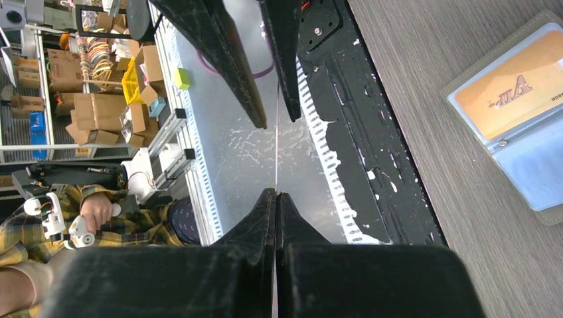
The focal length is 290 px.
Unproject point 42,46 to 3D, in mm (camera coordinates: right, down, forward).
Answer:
(-2751, -1296, 3243)

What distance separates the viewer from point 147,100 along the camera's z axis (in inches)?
110.95

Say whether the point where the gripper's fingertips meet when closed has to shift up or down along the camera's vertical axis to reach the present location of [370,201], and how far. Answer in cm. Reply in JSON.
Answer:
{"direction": "down", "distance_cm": 3.9}

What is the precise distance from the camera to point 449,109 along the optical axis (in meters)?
0.307

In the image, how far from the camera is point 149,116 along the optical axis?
9.758ft

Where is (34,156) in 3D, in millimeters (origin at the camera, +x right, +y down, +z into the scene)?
(-2620, -35, 2987)

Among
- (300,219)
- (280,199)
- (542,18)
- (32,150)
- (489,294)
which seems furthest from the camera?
(32,150)

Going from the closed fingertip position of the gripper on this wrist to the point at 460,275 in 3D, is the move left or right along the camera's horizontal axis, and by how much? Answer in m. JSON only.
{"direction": "right", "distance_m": 0.023}

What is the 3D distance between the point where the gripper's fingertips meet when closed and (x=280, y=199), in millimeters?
28

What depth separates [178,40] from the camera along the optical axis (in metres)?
0.775

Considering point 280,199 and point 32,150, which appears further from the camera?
point 32,150

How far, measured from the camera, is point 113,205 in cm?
86.7

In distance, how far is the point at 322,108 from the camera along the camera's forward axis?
43.0 centimetres

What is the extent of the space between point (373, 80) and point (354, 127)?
0.217 feet

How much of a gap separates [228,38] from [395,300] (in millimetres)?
111

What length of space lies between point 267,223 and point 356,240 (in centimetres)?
34.0

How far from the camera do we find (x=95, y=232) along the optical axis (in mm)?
774

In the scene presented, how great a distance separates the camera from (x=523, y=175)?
0.257 metres

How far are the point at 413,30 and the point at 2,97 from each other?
3.950m

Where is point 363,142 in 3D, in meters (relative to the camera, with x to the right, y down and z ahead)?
(0.108, -0.024, 0.386)

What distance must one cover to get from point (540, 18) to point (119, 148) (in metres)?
3.900

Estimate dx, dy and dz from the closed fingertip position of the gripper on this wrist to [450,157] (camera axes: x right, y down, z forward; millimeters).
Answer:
(185, -20, 161)

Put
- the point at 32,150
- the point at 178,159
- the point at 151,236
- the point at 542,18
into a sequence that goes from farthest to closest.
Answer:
the point at 32,150, the point at 151,236, the point at 178,159, the point at 542,18

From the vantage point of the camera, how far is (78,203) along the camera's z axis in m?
0.866

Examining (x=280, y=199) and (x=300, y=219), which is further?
(x=280, y=199)

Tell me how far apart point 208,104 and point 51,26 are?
4042 millimetres

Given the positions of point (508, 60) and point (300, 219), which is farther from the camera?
point (508, 60)
